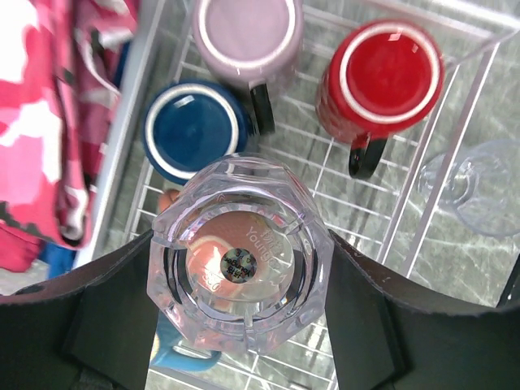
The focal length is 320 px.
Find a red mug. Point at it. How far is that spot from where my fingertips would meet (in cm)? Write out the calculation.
Where the fingertips would meet: pixel (246, 234), depth ≈ 14.9 cm
Red mug: pixel (383, 77), depth ≈ 22.7 cm
Forward = object depth - fingertip depth = 22.7 - 14.9 = 7.8 cm
Right of the fingertips ≈ 9.6 cm
Down from the fingertips ≈ -10.3 cm
Total distance = √(forward² + right² + down²) = √(7.8² + 9.6² + (-10.3)²) = 16.1 cm
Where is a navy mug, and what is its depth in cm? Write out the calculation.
Location: (197, 123)
Edge pixels: (145, 152), (237, 100)
Span in the image = √((237 - 145)² + (152 - 100)²) = 106 px
Physical span ≈ 8.0 cm
Depth = focal length × physical span / span in the image = 320 × 8.0 / 106 = 24.2 cm
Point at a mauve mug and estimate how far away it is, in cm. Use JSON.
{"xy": [248, 40], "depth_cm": 23.0}
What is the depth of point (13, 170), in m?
0.303
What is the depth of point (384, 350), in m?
0.064
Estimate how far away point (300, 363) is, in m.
0.386
